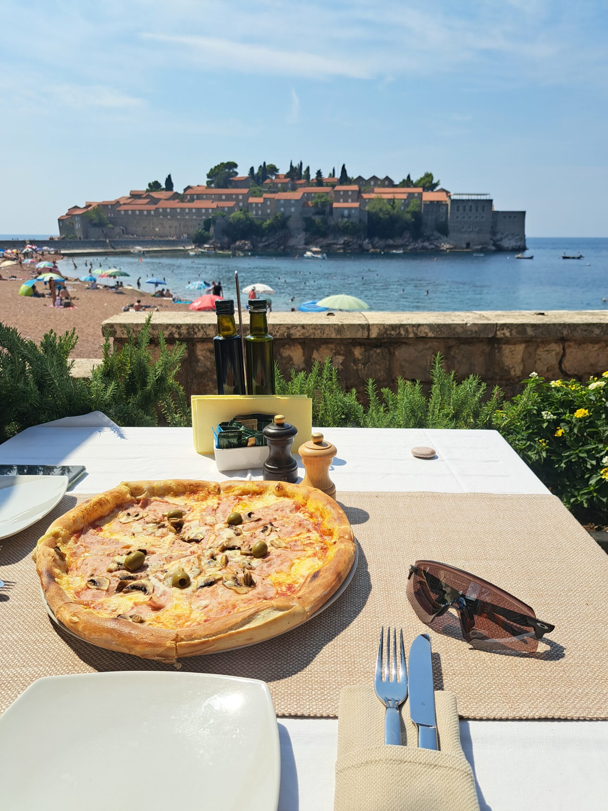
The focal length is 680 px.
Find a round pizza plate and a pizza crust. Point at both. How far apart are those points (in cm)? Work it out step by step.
Round pizza plate: at (312, 616), depth ~ 62.7 cm
Pizza crust: at (215, 628), depth ~ 57.7 cm
Difference in the image plane ~ 8.4 cm
Depth difference = 62.7 - 57.7 = 5.0 cm
Total distance = sqrt(difference in the image plane**2 + depth difference**2) = sqrt(8.4**2 + 5.0**2) = 9.8 cm
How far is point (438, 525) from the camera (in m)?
0.817
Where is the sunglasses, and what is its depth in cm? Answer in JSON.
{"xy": [473, 607], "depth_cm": 62.7}
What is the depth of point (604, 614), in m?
0.655
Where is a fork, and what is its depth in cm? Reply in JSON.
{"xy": [391, 685], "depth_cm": 55.5}
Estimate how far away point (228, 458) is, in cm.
98.6
